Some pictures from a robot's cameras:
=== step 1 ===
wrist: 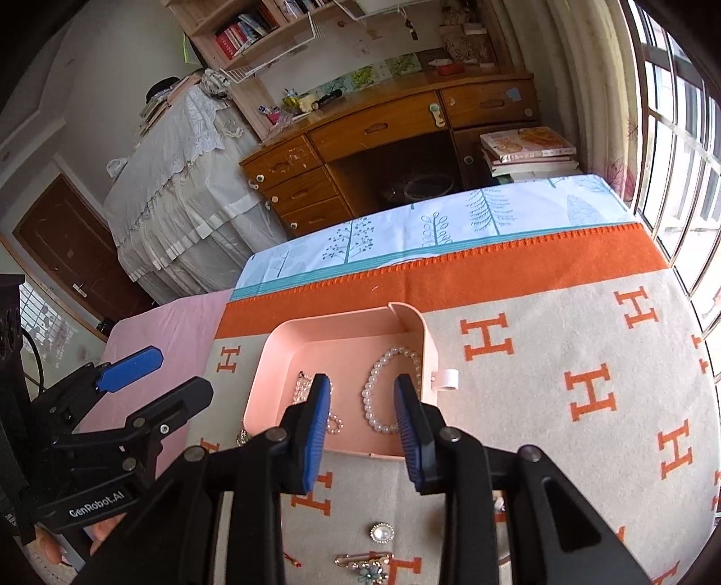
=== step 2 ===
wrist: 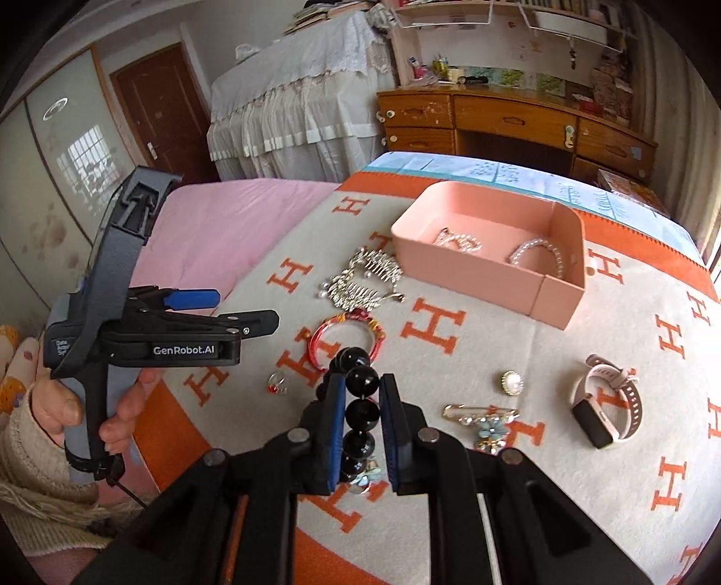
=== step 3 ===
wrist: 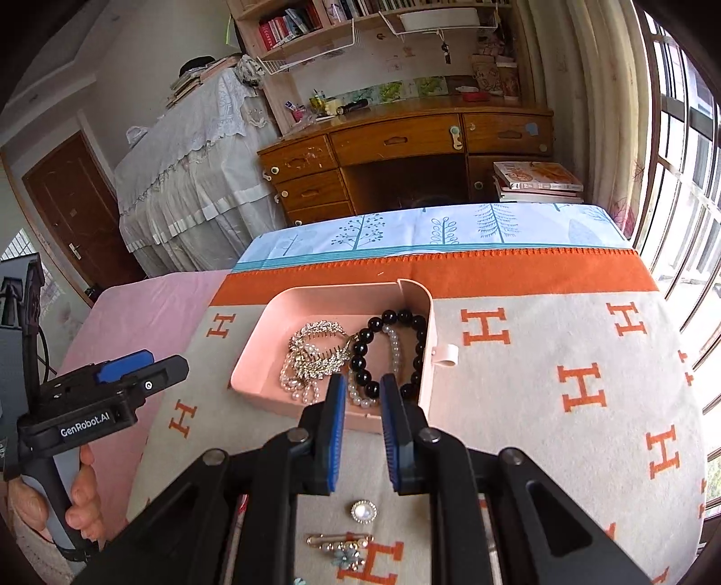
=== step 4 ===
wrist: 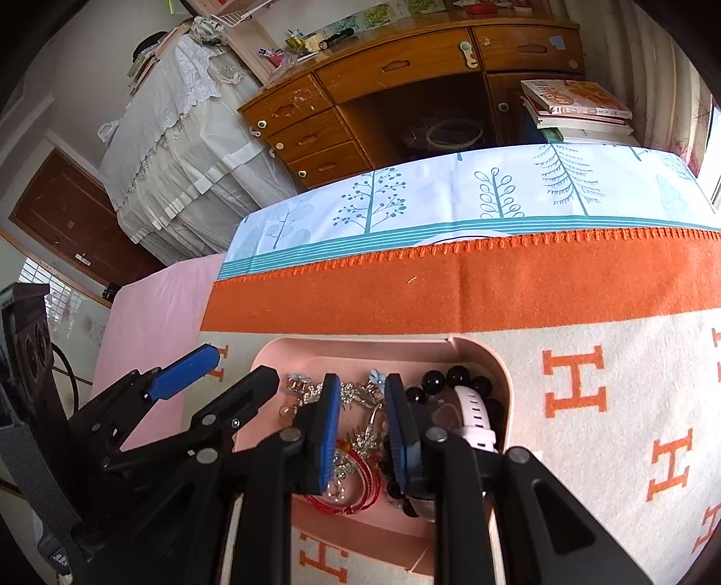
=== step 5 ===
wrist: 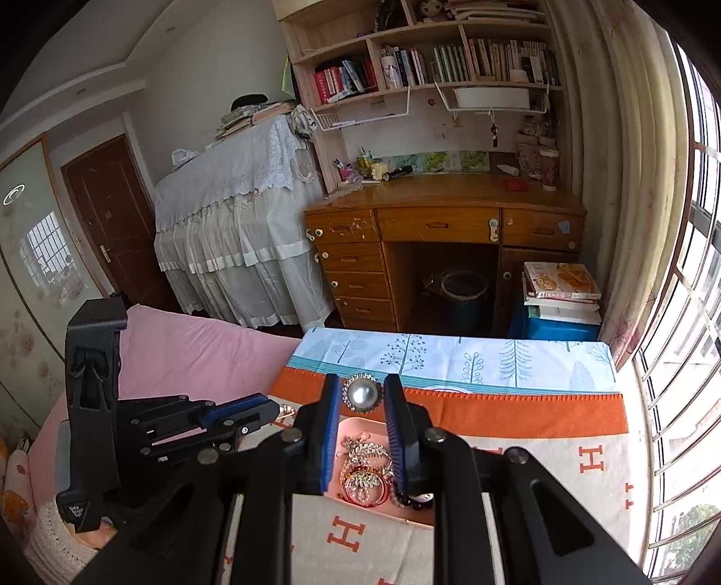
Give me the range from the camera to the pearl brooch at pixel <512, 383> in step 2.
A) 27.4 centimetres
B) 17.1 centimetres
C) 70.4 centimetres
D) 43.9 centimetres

B) 17.1 centimetres

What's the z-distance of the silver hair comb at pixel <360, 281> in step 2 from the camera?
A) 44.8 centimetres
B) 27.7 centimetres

B) 27.7 centimetres

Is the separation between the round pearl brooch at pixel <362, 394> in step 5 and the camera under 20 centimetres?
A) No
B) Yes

B) Yes

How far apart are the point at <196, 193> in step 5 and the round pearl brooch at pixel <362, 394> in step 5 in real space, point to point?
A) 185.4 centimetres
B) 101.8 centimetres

A) 185.4 centimetres

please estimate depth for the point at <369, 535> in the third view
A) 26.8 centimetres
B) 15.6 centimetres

B) 15.6 centimetres

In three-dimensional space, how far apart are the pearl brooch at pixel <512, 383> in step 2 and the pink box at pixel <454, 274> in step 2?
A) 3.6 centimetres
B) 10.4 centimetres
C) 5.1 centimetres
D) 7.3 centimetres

B) 10.4 centimetres

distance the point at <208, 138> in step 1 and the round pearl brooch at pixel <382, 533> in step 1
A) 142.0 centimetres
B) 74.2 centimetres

A) 142.0 centimetres

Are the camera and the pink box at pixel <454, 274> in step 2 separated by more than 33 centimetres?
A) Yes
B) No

B) No

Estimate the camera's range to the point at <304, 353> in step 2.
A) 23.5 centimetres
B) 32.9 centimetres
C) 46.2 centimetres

A) 23.5 centimetres

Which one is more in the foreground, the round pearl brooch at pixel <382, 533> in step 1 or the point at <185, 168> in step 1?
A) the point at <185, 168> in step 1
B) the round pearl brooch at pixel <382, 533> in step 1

B) the round pearl brooch at pixel <382, 533> in step 1

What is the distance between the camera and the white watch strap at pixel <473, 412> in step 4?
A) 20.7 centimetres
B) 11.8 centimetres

B) 11.8 centimetres

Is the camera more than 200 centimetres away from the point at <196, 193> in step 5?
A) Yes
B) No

B) No

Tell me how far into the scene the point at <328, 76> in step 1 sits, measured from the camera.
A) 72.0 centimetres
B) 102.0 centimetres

B) 102.0 centimetres

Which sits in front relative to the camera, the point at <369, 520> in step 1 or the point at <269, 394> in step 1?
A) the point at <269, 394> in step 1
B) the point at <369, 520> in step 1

B) the point at <369, 520> in step 1

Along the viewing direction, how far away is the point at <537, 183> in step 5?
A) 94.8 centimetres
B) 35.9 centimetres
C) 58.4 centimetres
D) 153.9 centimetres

A) 94.8 centimetres

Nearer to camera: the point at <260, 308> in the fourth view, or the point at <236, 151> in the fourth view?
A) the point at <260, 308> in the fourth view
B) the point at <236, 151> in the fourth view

A) the point at <260, 308> in the fourth view

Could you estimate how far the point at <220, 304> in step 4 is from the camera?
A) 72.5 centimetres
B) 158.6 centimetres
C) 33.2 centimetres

C) 33.2 centimetres

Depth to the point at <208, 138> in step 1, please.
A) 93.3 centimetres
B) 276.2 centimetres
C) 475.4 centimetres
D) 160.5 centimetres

A) 93.3 centimetres

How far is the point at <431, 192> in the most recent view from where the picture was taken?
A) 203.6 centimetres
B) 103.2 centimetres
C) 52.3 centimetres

B) 103.2 centimetres

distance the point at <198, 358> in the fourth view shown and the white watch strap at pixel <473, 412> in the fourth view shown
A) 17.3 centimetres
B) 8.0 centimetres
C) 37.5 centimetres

A) 17.3 centimetres

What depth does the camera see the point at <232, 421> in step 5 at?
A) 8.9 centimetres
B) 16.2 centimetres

B) 16.2 centimetres

